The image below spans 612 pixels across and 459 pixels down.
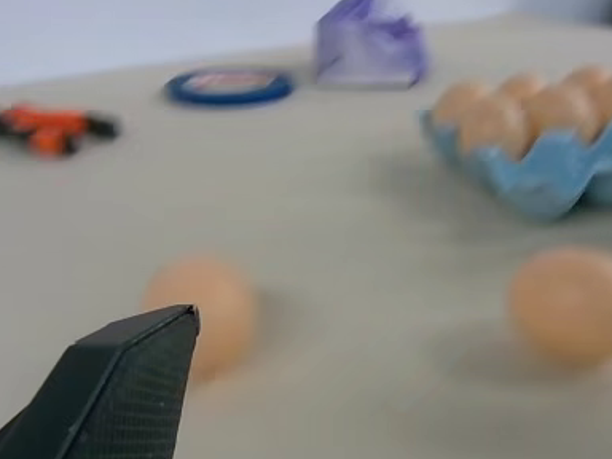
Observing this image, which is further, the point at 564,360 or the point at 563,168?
the point at 563,168

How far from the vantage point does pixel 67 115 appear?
1.567 feet

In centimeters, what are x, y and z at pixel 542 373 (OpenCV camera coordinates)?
(7.7, 4.7, 19.6)

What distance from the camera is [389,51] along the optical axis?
0.606 meters

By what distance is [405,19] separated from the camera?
1.947ft

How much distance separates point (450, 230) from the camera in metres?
0.305

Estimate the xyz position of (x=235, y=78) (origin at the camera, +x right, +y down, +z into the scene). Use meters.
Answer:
(-0.066, -0.141, 0.621)

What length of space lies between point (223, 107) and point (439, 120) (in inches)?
8.60

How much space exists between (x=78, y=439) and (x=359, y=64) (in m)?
0.588

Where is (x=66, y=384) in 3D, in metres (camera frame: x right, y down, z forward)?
(-0.027, 0.017, 0.071)

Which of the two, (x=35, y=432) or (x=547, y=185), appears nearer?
(x=35, y=432)

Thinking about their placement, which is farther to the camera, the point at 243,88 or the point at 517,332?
the point at 243,88

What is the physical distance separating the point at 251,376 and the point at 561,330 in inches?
4.17

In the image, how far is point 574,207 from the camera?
0.333 metres

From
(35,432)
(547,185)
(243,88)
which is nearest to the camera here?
(35,432)

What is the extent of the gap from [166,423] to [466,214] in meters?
0.259

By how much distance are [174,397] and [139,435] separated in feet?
0.049

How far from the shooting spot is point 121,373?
0.243 ft

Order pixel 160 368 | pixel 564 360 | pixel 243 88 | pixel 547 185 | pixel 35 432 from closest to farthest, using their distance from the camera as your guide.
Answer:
pixel 35 432 → pixel 160 368 → pixel 564 360 → pixel 547 185 → pixel 243 88

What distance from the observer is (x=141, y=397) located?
79 millimetres

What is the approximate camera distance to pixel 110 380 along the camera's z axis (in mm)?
72

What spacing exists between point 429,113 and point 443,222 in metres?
0.117

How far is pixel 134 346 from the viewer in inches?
3.13
